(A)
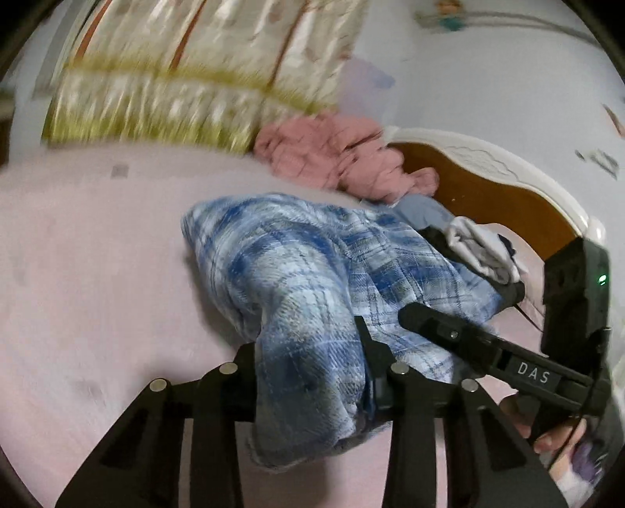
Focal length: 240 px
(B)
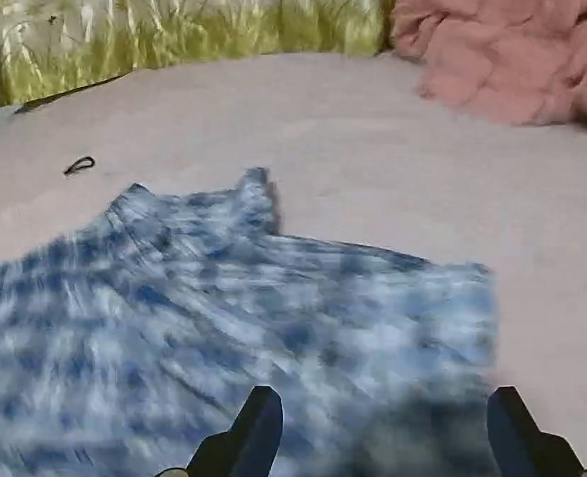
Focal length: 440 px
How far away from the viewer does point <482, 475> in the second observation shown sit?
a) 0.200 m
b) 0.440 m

a

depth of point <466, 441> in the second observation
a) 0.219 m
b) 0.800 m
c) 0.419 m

a

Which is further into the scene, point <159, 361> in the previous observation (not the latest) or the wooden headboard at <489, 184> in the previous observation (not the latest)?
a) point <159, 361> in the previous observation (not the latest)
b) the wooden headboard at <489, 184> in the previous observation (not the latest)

b

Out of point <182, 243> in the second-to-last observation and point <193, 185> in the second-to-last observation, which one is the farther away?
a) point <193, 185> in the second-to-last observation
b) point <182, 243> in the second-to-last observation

a

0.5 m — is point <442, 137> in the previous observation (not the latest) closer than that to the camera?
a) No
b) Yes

a

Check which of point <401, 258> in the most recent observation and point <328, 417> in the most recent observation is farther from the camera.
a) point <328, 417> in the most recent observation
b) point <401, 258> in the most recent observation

b

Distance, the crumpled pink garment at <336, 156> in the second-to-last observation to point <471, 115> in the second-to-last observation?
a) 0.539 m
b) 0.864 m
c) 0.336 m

b

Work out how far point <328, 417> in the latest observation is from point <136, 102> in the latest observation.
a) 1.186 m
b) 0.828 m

b

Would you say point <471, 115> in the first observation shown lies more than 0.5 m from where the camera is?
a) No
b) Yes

b

